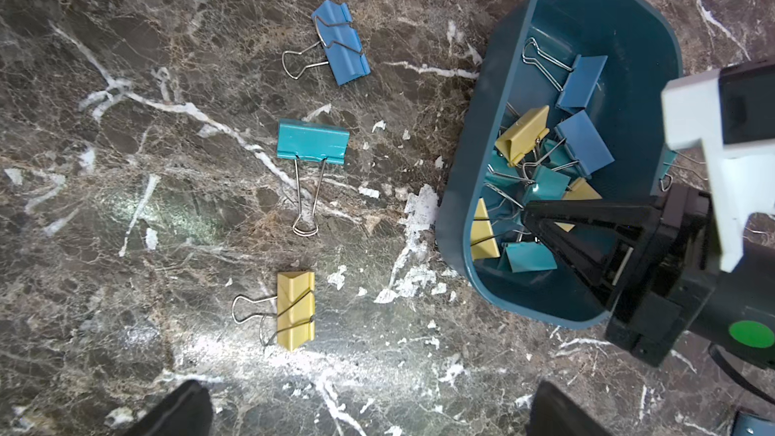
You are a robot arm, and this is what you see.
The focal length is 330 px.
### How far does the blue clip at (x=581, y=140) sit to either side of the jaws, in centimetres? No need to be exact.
right 19

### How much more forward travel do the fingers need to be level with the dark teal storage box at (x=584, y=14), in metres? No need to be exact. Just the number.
0.26

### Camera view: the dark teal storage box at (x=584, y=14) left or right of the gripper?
right

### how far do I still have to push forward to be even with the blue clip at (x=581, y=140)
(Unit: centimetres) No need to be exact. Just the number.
23

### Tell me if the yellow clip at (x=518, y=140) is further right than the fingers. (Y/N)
Y.

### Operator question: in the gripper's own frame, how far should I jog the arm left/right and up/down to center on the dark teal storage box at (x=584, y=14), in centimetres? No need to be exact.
right 18; up 10

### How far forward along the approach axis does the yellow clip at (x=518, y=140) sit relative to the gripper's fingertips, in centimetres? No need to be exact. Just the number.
21

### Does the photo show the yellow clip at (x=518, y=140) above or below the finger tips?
Above.

